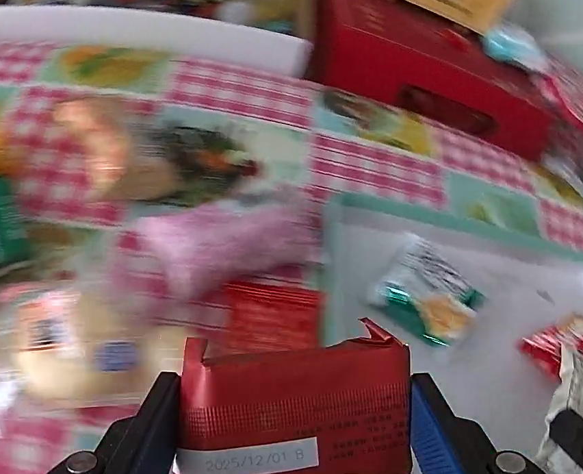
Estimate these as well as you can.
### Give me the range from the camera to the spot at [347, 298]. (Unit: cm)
roughly 26.4 centimeters

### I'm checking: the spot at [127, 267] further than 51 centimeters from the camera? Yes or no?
no

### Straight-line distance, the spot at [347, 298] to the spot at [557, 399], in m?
roughly 0.143 meters

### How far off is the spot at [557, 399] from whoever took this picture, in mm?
roughly 171 millimeters

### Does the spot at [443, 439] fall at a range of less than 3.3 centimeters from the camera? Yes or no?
no

